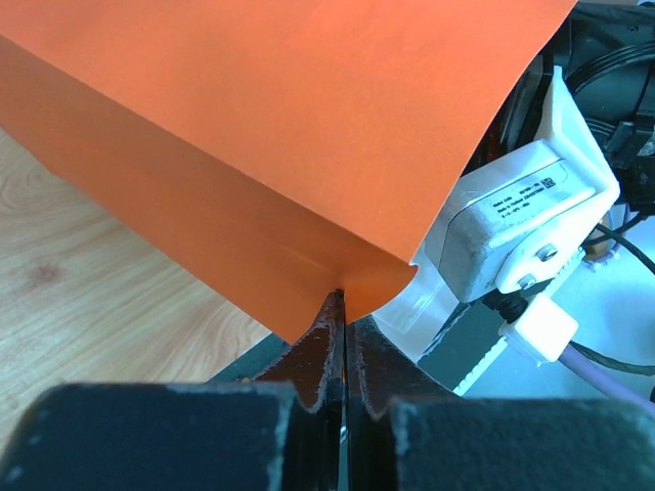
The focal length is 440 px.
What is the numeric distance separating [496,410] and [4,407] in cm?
31.3

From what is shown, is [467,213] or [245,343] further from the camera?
[245,343]

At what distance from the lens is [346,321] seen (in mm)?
116

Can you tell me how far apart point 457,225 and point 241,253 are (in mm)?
69

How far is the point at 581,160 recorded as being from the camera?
0.402ft

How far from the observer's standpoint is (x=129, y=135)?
0.408 ft

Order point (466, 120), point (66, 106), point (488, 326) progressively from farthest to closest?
point (488, 326)
point (66, 106)
point (466, 120)

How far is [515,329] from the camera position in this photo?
14.8 centimetres

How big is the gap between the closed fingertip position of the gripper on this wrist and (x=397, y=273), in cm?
5.8

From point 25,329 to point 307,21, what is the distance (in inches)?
10.31

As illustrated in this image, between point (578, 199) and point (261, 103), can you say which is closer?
point (261, 103)

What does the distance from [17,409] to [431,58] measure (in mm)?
298

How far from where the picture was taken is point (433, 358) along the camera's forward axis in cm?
40.6

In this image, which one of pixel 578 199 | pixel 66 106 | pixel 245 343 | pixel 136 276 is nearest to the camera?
pixel 578 199

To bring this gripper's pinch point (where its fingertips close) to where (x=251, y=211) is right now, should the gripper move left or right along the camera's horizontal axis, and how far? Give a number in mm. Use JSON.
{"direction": "left", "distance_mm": 25}

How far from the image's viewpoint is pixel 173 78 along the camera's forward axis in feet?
0.35

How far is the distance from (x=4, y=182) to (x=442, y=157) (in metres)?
0.28

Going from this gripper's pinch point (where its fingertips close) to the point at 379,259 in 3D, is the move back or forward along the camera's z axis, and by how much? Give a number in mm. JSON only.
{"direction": "back", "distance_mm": 58}

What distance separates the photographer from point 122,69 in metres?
0.11

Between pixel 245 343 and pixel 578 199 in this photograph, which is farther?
pixel 245 343

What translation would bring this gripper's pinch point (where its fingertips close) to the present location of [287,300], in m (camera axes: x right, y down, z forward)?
(-0.020, 0.000, 0.005)

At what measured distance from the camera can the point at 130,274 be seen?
29.6 cm

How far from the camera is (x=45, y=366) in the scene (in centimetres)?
27.1

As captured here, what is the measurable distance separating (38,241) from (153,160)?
19.2cm

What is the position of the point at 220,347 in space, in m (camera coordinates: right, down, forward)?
(-0.076, 0.073, 0.320)

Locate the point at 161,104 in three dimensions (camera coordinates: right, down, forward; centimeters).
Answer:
(-4.0, -3.4, 10.8)

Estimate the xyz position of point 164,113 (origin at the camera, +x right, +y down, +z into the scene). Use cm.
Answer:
(-3.9, -3.1, 10.7)
